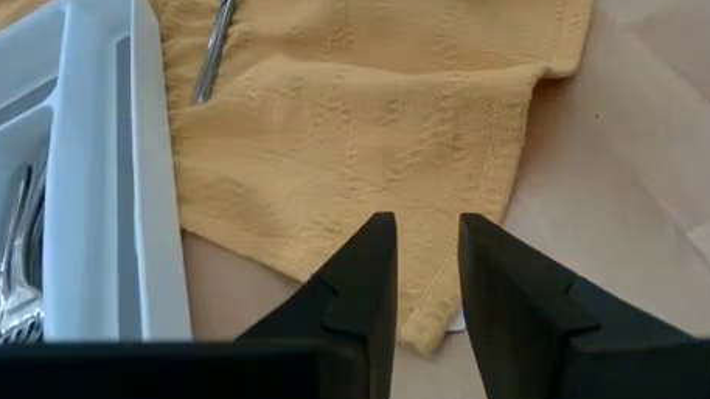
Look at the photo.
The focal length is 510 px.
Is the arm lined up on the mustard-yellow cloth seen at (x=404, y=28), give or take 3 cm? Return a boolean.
true
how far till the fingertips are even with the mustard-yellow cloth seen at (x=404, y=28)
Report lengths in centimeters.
About 21.3 cm along the axis.
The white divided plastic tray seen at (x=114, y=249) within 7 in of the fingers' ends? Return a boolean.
false
